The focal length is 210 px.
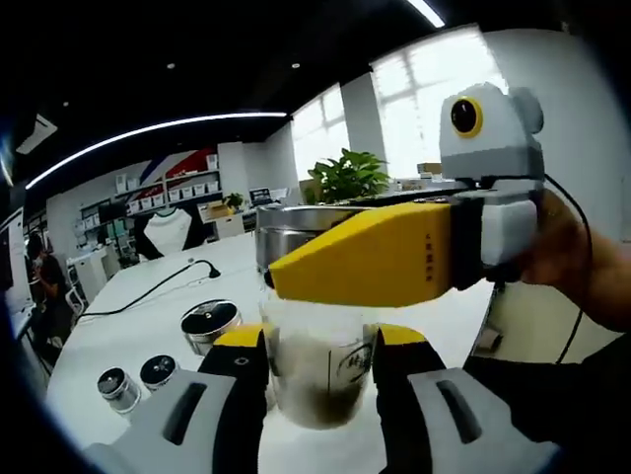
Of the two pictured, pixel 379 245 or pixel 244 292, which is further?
pixel 244 292

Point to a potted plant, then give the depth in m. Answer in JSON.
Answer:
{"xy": [345, 178], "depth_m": 0.849}

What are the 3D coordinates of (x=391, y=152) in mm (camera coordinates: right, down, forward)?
(882, -1036, 2358)

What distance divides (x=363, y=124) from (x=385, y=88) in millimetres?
630

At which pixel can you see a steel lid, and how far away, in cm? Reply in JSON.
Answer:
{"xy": [296, 222], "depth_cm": 6.0}

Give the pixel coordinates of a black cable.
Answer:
[154, 286]

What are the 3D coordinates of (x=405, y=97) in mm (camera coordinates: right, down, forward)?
(1004, -1645, 1930)

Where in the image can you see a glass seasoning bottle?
(315, 380)

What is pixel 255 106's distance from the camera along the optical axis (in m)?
3.391

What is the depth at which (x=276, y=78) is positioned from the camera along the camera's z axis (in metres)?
2.584

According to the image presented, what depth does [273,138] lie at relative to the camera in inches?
187.17

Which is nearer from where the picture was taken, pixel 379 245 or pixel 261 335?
pixel 379 245

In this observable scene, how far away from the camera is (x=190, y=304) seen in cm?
37.8

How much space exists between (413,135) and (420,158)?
0.285 metres

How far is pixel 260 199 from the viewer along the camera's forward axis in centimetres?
323.7

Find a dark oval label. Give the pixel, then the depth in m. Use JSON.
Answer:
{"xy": [351, 363], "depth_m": 0.075}

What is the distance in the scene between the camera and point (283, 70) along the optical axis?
94.14 inches

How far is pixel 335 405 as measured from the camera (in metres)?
0.075

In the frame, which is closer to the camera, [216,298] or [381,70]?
[216,298]

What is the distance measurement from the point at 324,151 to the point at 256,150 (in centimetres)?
248.1

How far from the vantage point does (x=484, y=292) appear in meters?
0.268

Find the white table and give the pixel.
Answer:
(138,331)

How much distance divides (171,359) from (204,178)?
510.0 centimetres
